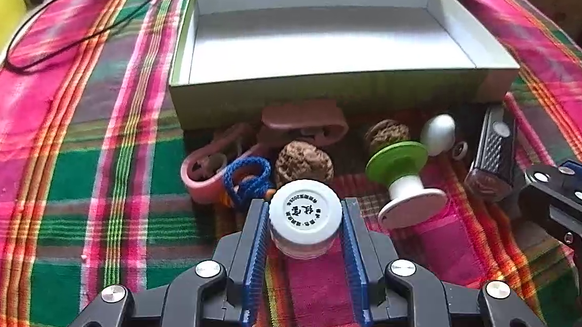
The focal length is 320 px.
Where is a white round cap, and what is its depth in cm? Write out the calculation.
Pixel: (304, 210)
Edges: (305, 179), (305, 258)
Span in the image = 258 - 179 = 79 px
Actual span ≈ 3.0 cm
Distance from the camera = focal length · actual span / span in the image = 320 · 3.0 / 79 = 12.2 cm
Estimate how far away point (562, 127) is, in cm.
20.5
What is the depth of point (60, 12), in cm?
29.3
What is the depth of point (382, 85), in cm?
18.0
